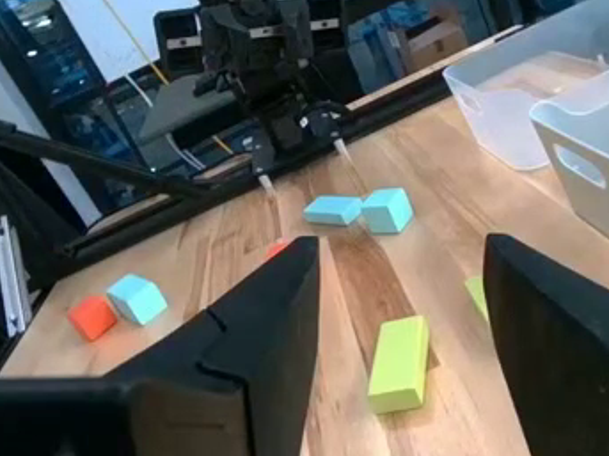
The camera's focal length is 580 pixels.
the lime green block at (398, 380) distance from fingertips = 24.6 cm
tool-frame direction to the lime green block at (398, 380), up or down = down
